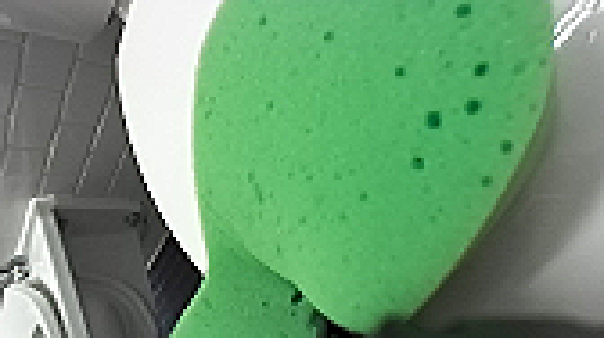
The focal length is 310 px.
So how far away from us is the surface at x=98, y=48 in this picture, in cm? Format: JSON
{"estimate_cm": 62.4}
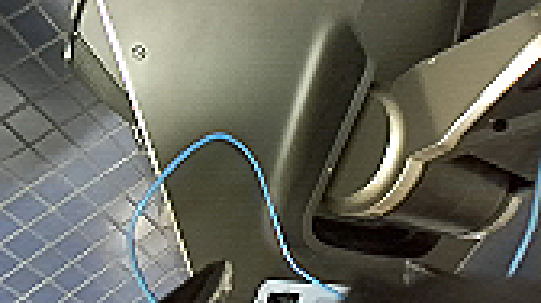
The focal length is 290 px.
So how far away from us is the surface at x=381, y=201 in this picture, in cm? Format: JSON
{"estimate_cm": 23.1}
